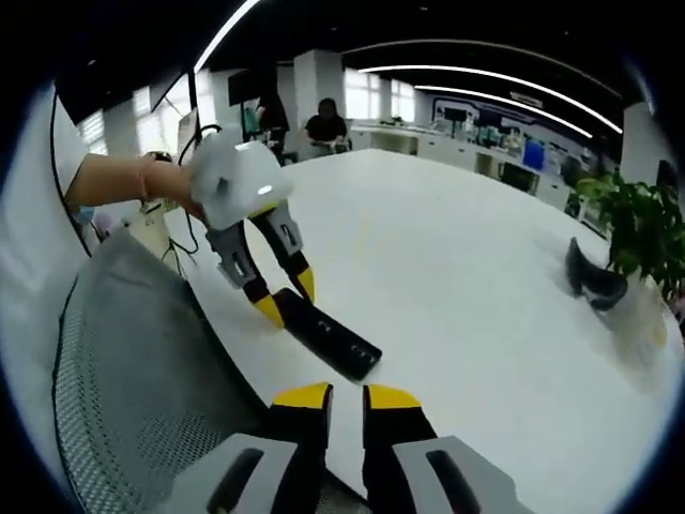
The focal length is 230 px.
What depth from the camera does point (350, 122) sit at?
2023 millimetres

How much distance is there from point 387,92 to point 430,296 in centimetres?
498.7

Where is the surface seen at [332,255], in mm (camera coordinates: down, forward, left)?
(-27, 362, 19)

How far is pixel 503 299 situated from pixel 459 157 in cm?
225.7

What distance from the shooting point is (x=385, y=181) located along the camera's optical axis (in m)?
0.667

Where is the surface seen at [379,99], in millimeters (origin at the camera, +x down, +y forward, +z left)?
(-3474, 3510, -707)

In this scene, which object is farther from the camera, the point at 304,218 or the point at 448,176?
the point at 448,176

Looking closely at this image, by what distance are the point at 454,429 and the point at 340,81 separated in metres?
4.136

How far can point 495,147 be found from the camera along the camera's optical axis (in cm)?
293.7

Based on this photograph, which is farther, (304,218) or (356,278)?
(304,218)

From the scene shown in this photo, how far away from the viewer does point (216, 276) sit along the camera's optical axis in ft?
1.072

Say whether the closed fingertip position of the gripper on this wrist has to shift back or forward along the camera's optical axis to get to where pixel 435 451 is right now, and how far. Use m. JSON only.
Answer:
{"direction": "back", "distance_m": 0.080}

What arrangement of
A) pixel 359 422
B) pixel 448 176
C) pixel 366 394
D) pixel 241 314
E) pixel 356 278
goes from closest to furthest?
1. pixel 366 394
2. pixel 359 422
3. pixel 241 314
4. pixel 356 278
5. pixel 448 176

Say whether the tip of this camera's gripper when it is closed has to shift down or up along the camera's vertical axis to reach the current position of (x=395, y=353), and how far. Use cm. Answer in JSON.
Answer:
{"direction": "down", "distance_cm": 3.1}

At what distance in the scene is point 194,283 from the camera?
31.4cm

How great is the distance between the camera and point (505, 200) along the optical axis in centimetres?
60.9

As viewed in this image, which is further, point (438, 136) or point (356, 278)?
point (438, 136)

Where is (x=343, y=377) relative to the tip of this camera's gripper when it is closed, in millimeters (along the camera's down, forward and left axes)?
(48, 78, 12)

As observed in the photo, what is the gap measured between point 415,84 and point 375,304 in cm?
565.0

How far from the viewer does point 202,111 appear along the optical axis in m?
2.252

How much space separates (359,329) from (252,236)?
0.294 metres

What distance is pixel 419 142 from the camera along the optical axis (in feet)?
7.021

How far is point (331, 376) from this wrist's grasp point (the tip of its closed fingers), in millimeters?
95

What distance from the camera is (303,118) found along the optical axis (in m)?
2.703

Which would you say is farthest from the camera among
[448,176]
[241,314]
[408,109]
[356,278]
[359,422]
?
[408,109]

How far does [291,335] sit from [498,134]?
4.649 metres

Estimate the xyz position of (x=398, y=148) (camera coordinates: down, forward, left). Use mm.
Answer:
(-1600, 2539, -703)
